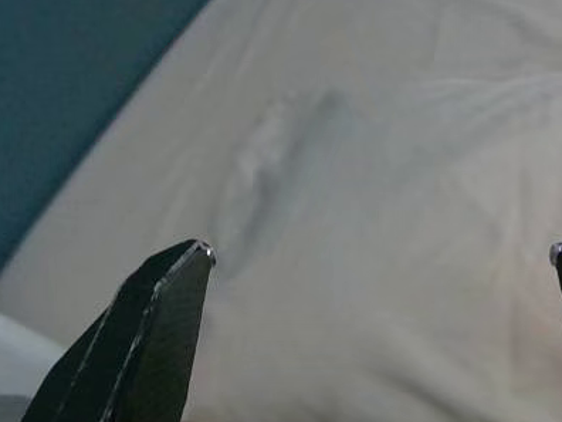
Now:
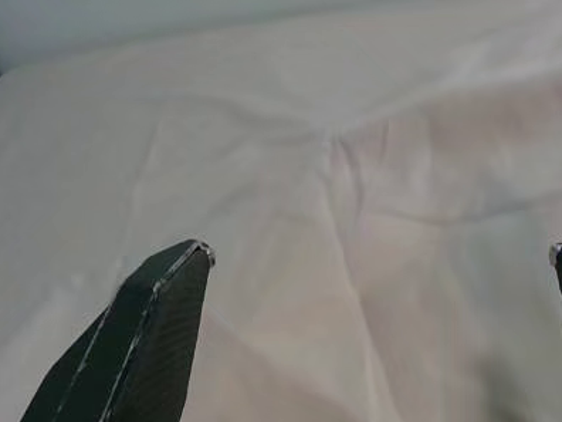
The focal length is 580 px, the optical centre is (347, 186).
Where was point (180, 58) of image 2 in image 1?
out of view
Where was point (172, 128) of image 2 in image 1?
[452, 24]
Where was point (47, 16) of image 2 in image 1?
out of view
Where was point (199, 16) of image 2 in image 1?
out of view
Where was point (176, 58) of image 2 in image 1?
out of view
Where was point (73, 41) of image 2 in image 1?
out of view
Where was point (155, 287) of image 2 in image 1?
on the gripper
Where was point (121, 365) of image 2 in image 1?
on the gripper
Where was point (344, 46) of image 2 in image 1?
out of view
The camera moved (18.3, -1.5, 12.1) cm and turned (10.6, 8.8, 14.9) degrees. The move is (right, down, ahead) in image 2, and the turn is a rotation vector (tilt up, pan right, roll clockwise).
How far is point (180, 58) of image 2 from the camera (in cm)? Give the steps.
Same point in image 1: out of view, so can't triangulate
Depth by eye ≈ 80.2 cm
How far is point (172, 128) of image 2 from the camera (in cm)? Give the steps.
Same point in image 1: (452, 24)
Lens distortion: small
Corrected for the turn = (452, 24) rotated by (-10.6, -8.8, -14.9) degrees = (331, 126)
Shift in x = 331 − 172 = 159 px
Pixels from centre = 331 − 347 = -16 px
Depth = (focal length × move right − pixels from centre × move ahead) / shift = (580 × 18.3 − (-16) × 12.1) / 159 = (10614 − (-193.6)) / 159 = 10807.6 / 159 = 68.0 cm
